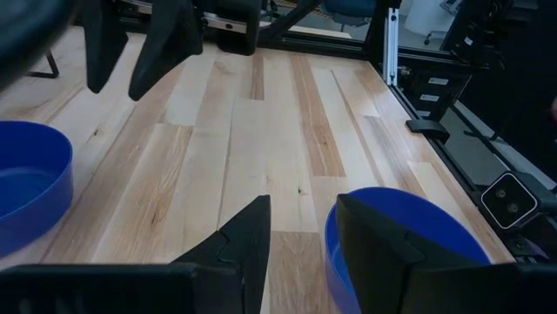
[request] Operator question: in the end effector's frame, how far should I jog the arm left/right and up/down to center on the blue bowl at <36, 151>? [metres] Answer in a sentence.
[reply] The gripper should go 0.232m to the left and 0.024m down.
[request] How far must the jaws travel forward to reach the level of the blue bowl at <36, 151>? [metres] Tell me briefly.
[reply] 0.143m more.
